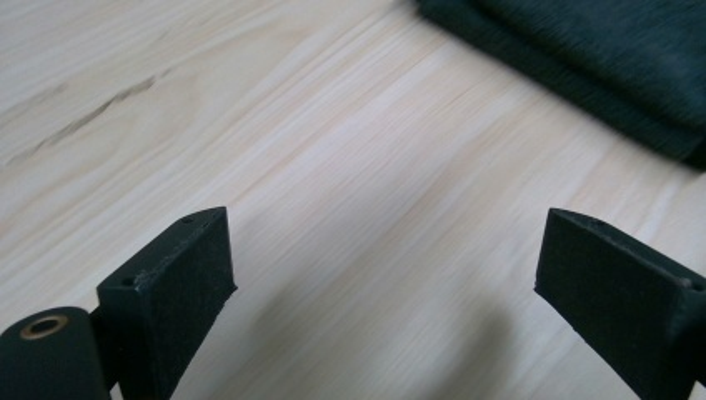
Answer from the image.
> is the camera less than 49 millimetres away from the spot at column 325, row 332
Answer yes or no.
No.
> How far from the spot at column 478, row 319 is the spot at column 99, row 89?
180 millimetres.
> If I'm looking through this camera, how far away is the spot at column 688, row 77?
136 millimetres.
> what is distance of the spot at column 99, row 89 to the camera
159 millimetres.
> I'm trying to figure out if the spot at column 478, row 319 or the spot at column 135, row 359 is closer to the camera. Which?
The spot at column 135, row 359.
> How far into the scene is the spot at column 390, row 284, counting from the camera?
118 millimetres.
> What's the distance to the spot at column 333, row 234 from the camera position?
127 millimetres.
